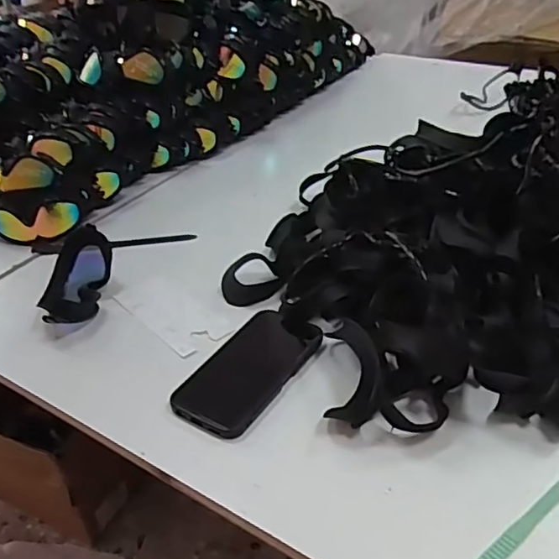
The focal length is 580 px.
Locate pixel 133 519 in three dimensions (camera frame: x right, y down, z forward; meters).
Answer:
(-0.327, 0.540, 1.218)

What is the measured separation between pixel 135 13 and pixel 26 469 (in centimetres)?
88.2

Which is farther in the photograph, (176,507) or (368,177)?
(176,507)

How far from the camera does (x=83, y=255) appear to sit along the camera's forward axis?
0.688m

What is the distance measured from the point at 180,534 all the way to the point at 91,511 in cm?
20.0

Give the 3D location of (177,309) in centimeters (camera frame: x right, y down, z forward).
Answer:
(-11.5, 3.4, 63.9)

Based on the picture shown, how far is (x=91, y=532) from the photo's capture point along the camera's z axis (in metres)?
1.170

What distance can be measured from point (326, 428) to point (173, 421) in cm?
13.4

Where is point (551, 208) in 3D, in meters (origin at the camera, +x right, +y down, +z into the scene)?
(0.242, -0.060, 0.557)

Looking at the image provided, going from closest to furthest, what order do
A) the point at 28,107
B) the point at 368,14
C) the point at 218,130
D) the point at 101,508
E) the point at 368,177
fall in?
the point at 368,177 < the point at 28,107 < the point at 218,130 < the point at 101,508 < the point at 368,14

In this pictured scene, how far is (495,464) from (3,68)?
2.828 feet

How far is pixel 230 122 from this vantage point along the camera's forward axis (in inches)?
39.77

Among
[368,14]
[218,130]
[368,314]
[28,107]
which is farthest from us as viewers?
[368,14]

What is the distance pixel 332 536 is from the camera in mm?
420

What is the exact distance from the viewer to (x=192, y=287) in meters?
0.674

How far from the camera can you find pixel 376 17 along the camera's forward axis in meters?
2.347

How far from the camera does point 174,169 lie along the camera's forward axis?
0.946 m

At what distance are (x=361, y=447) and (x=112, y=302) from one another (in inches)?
13.02

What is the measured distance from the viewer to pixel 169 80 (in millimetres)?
929

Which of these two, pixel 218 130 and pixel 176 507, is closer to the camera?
pixel 218 130

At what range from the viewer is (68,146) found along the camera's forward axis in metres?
0.783

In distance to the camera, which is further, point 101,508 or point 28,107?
point 101,508

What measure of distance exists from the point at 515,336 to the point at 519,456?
4.17 inches
